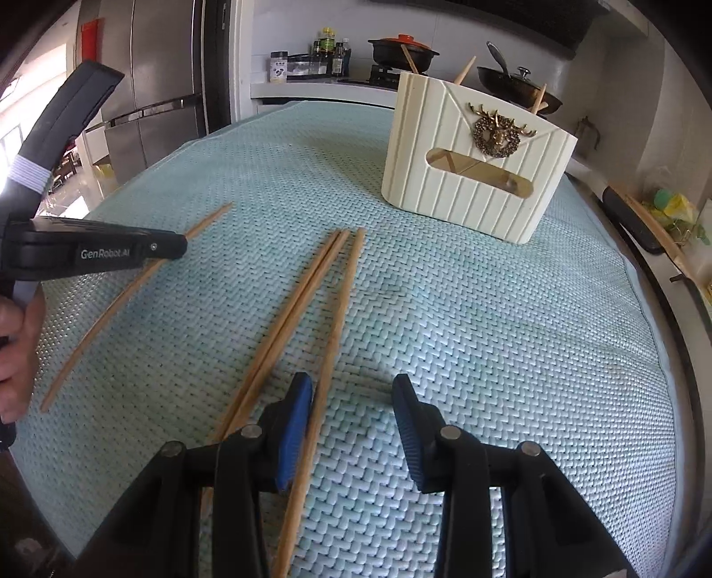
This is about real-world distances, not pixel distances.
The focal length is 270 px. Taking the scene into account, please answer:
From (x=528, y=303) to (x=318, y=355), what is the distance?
0.542 feet

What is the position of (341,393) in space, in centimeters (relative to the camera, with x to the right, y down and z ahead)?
(-0.5, 4.1, 12.7)

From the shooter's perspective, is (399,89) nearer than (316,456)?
No

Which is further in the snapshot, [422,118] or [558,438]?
[422,118]

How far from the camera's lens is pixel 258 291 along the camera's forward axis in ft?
0.54

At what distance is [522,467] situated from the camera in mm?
58

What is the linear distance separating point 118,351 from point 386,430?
165 mm

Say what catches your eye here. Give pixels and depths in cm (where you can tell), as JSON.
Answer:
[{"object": "steel fridge", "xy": [145, 83]}, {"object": "pan", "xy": [518, 83]}, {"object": "black pot", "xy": [397, 52]}, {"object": "cream utensil holder", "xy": [471, 178], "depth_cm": 19.6}]

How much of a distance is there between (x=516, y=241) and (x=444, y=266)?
0.10 metres

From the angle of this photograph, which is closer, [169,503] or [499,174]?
[169,503]

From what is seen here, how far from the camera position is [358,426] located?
11.7 cm

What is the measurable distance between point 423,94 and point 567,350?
8.64 inches

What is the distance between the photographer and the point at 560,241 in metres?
0.26

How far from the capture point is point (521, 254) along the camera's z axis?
21.9 centimetres

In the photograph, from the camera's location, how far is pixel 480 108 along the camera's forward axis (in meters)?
0.15

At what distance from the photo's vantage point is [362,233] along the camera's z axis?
7.98 inches

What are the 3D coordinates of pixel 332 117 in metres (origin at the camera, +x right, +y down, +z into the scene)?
(-0.040, -0.398, 0.471)

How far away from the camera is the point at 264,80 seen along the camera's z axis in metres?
0.62
